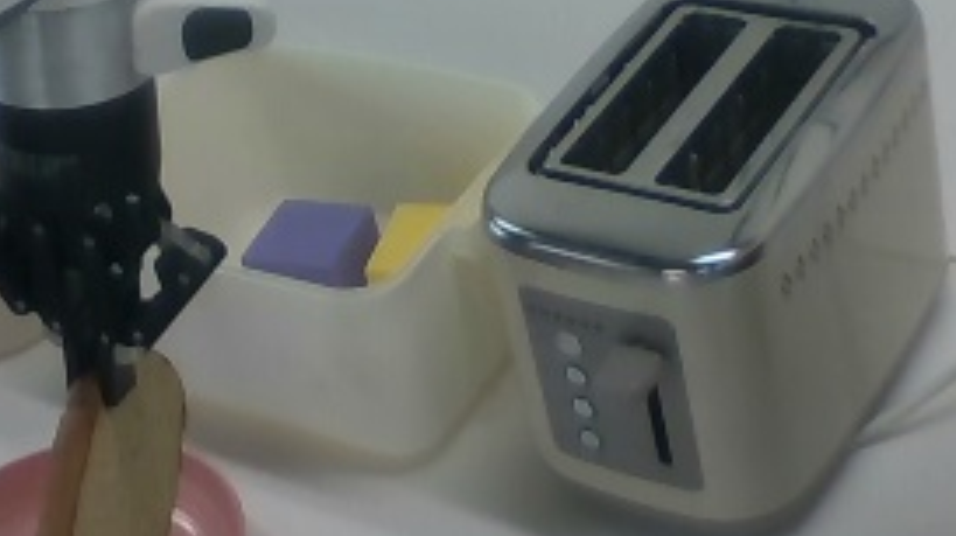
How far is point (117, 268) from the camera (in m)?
0.94
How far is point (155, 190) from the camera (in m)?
0.93
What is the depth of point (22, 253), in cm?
99.1
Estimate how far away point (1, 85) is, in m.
0.87
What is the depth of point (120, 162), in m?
0.90
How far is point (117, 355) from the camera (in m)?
0.98
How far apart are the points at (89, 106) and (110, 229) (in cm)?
6.7
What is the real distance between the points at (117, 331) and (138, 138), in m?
0.11
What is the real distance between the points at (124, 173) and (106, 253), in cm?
5.0
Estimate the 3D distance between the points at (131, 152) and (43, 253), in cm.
7.9
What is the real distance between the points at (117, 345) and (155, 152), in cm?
10.5
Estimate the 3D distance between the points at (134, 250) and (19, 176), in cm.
6.5
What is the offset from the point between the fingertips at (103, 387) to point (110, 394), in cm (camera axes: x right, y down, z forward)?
0.5, 0.1, -1.6
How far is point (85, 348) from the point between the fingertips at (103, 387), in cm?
2.3
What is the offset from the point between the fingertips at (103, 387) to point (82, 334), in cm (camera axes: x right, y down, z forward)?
-0.8, -2.7, -1.7
